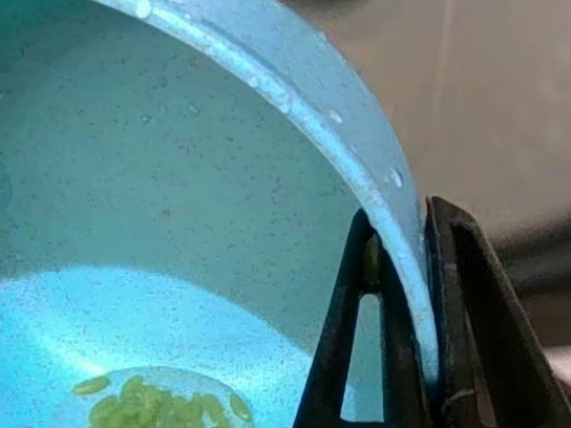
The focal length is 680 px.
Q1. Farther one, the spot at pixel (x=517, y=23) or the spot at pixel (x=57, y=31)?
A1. spot at pixel (x=517, y=23)

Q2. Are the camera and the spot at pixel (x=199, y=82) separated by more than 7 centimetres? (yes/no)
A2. Yes.

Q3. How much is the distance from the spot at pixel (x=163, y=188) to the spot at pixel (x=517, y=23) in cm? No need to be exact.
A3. 10

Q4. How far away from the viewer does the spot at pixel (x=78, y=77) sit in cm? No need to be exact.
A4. 15

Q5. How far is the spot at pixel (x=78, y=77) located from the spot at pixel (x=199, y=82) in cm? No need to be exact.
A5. 3

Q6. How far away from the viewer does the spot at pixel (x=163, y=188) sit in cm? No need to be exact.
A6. 17

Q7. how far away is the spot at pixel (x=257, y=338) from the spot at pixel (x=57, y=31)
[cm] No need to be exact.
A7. 9

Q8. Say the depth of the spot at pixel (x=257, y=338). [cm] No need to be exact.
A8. 18

